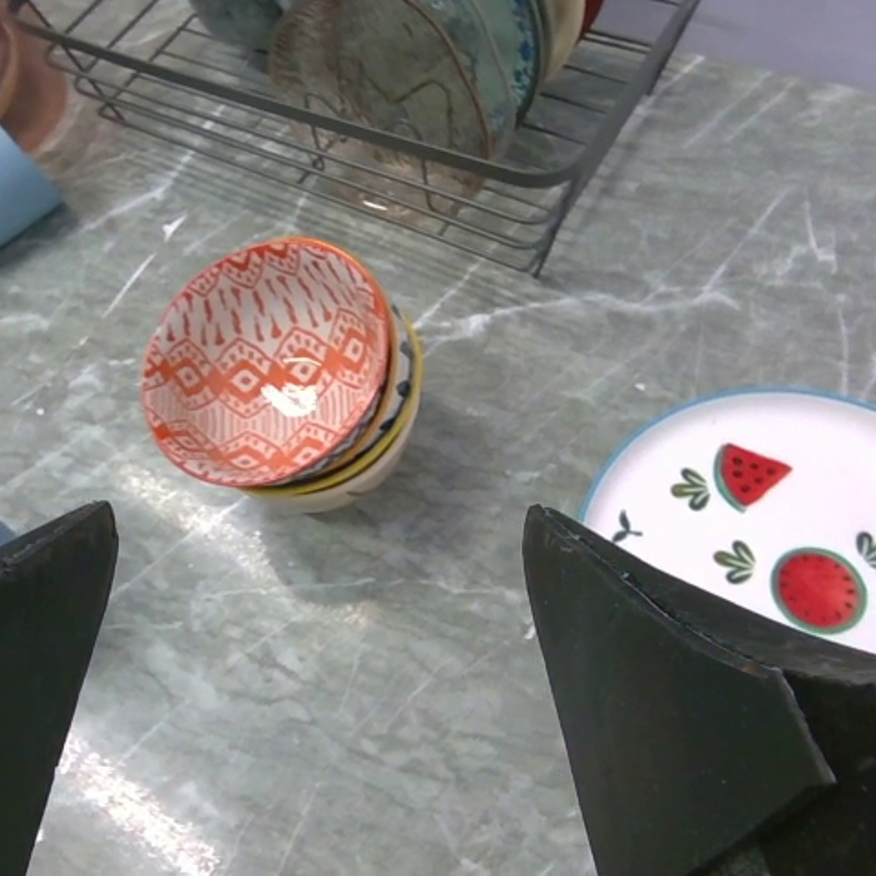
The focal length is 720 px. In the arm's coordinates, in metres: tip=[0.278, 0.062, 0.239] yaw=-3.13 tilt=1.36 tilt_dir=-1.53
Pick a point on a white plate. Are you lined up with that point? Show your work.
White plate: at (767, 497)
Going straight down, the gripper lands at: (415, 687)
Gap right in the image ≈ 0.181 m
Gap up in the image ≈ 0.085 m
Image right, in the arm's axes = (cos(yaw), sin(yaw)) = (cos(-3.13), sin(-3.13)) = (-1.000, -0.012)
Image up, in the arm's axes = (-sin(yaw), cos(yaw)) = (0.012, -1.000)
Move = gap right × image right + gap up × image up = 0.181 × (-1.000, -0.012) + 0.085 × (0.012, -1.000) = (-0.180, -0.087) m
Goal = tip + move = (0.278, 0.062) + (-0.180, -0.087) = (0.098, -0.025) m
Distance to move = √((-0.180)² + (-0.087)²) = 0.200 m
Lined up (within 0.02 m)? 0.200 ≥ 0.02, so no
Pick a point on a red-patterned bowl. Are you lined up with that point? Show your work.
Red-patterned bowl: at (267, 351)
Going straight down, the gripper lands at: (415, 687)
Gap right in the image ≈ -0.061 m
Gap up in the image ≈ 0.154 m
Image right, in the arm's axes = (cos(yaw), sin(yaw)) = (cos(-3.13), sin(-3.13)) = (-1.000, -0.012)
Image up, in the arm's axes = (-sin(yaw), cos(yaw)) = (0.012, -1.000)
Move = gap right × image right + gap up × image up = -0.061 × (-1.000, -0.012) + 0.154 × (0.012, -1.000) = (0.063, -0.153) m
Goal = tip + move = (0.278, 0.062) + (0.063, -0.153) = (0.341, -0.091) m
Distance to move = √(0.063² + (-0.153)²) = 0.165 m
Lined up (within 0.02 m)? 0.165 ≥ 0.02, so no
